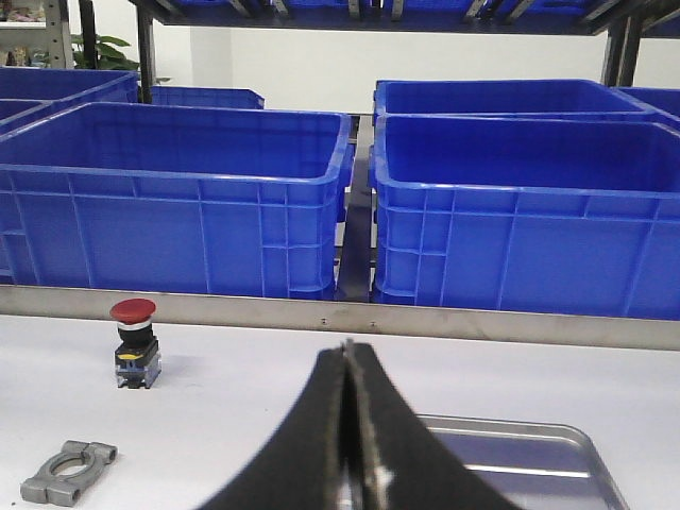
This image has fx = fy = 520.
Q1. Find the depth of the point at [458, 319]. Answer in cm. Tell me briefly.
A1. Relative to the camera, the point at [458, 319] sits at a depth of 58.1 cm.

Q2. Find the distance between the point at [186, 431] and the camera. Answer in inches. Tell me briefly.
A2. In camera coordinates, the point at [186, 431] has a depth of 16.9 in.

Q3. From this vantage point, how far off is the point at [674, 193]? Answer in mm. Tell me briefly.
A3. Along the camera's viewing axis, the point at [674, 193] is 514 mm out.

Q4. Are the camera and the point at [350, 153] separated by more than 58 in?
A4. No.

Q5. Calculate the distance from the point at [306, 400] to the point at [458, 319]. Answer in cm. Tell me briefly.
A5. distance from the point at [306, 400] to the point at [458, 319] is roughly 51.5 cm

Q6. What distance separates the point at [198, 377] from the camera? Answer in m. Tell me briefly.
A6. Seen from the camera, the point at [198, 377] lies at a depth of 0.503 m.

